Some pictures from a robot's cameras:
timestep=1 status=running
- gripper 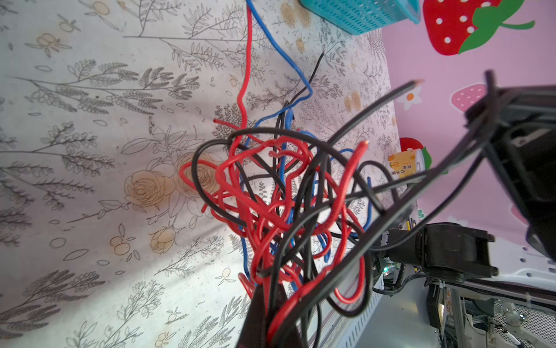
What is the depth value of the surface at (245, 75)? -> ~211 millimeters
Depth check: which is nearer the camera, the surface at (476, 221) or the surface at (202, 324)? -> the surface at (202, 324)
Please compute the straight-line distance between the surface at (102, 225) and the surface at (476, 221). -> ~803 millimeters
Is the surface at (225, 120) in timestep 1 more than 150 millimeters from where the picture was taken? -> yep
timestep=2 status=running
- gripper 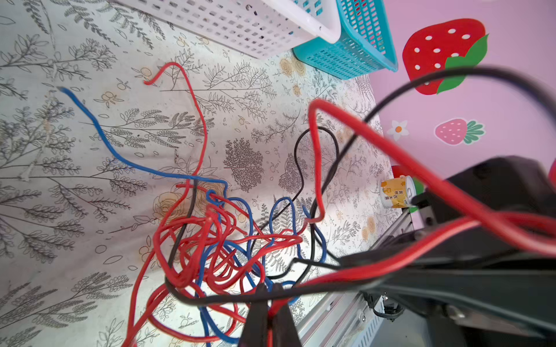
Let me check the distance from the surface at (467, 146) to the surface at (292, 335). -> ~712 millimeters
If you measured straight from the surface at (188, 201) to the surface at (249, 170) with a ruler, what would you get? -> ~83 millimeters
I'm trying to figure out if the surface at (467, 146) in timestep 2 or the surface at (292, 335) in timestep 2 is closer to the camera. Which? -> the surface at (292, 335) in timestep 2
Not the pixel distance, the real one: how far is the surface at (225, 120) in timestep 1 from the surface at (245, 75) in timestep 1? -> ~56 millimeters
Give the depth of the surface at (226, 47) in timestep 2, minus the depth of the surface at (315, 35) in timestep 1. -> -59 millimeters
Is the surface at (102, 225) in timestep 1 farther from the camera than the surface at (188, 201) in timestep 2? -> nope
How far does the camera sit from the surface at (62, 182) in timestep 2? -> ~137 millimeters
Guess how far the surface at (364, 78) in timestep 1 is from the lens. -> ~430 millimeters
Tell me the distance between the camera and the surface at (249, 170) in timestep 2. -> ~245 millimeters
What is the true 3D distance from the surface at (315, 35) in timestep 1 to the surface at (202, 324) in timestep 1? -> ~388 millimeters
